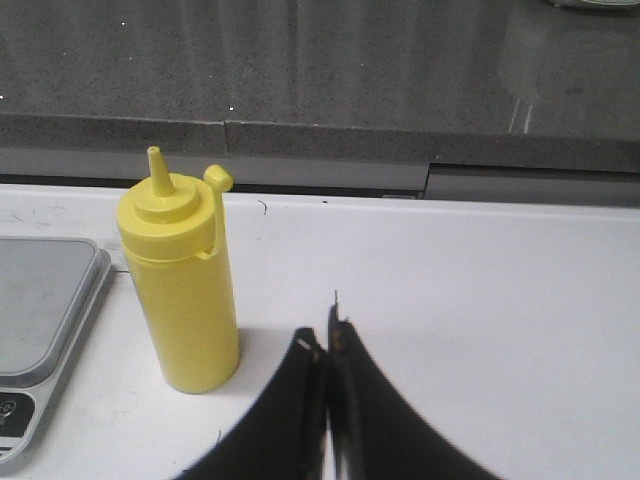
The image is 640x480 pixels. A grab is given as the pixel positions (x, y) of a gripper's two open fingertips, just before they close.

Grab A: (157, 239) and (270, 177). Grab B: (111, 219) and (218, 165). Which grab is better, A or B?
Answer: B

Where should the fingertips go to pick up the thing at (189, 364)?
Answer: [[117, 178], [259, 225]]

